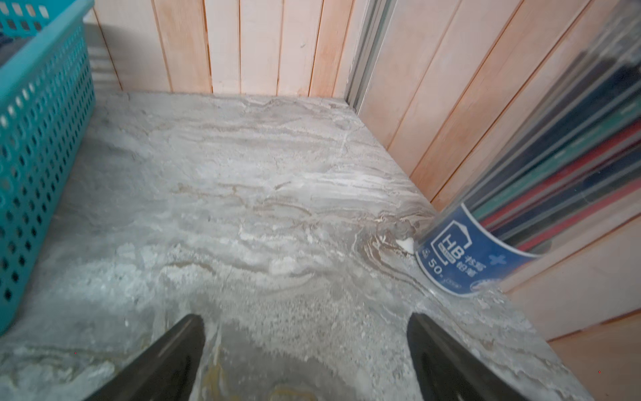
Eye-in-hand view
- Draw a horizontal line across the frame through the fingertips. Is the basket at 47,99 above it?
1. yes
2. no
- 1.
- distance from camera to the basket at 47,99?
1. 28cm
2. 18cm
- 2.
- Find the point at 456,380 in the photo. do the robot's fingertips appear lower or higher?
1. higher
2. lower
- 1.
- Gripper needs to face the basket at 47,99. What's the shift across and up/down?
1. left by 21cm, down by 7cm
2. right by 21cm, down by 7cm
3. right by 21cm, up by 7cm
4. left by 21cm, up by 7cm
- 4.
